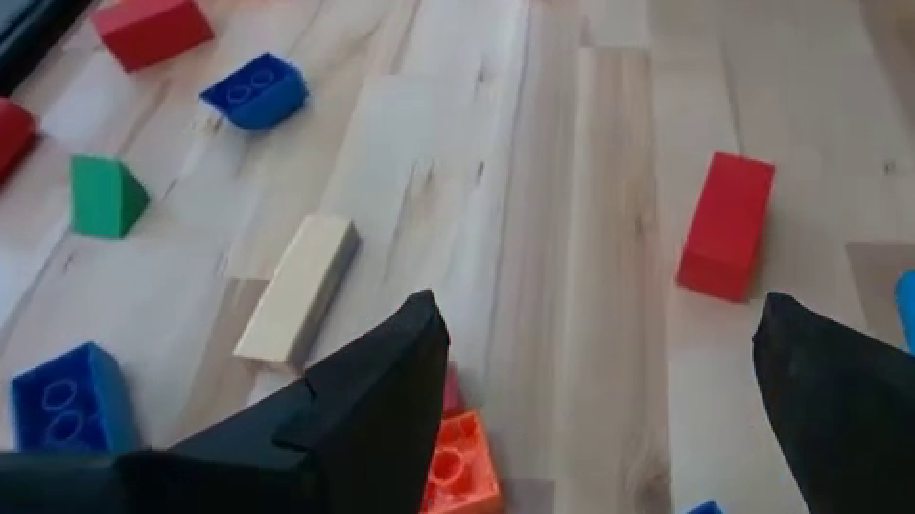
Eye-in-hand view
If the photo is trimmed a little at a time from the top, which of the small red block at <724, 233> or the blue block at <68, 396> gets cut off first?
the small red block
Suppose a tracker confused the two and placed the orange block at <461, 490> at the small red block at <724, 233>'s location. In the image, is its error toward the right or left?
right
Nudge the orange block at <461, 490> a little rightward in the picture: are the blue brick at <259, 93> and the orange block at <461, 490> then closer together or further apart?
further apart
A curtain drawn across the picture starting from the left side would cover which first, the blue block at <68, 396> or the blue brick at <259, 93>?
the blue block
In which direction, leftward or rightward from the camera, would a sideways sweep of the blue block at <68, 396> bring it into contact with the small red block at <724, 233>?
rightward
